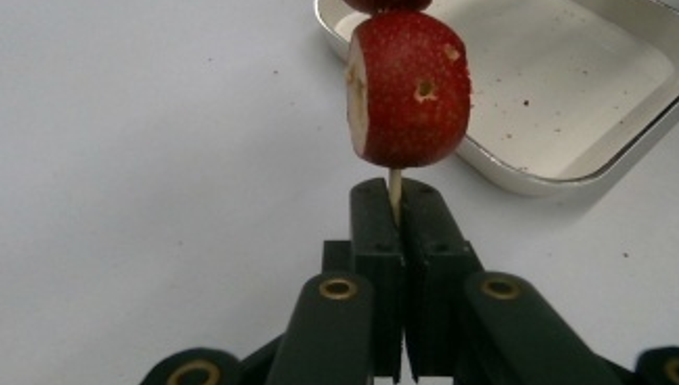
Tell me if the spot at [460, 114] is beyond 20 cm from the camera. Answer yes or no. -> No.
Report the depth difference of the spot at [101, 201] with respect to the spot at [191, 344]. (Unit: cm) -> Estimated 2.8 cm.
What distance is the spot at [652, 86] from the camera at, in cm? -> That's 21.2 cm.
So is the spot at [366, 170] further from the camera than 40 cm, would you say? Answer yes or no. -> No.
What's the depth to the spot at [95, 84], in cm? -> Maybe 20.0 cm.
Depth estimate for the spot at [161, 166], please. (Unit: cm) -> About 17.6 cm from the camera.
